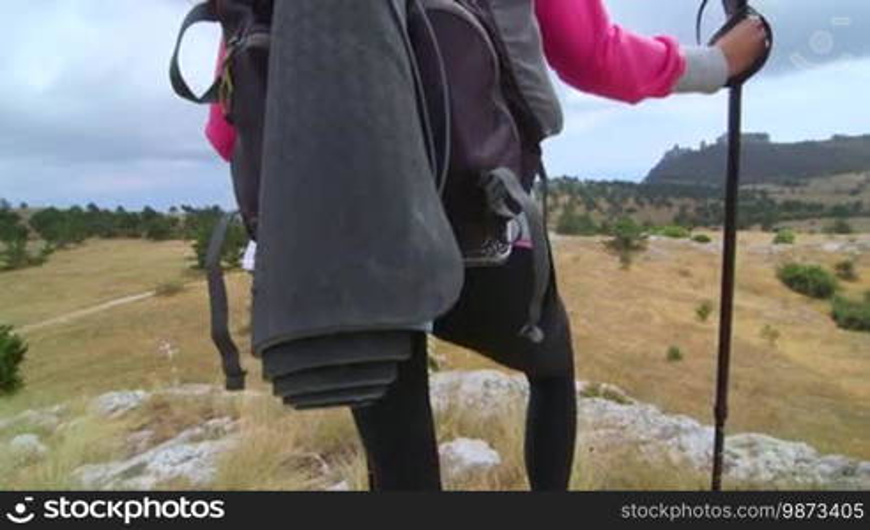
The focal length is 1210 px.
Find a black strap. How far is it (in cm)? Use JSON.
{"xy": [221, 308], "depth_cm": 201.8}
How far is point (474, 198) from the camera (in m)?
1.934
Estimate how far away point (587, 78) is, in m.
1.992
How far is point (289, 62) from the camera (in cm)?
174.6
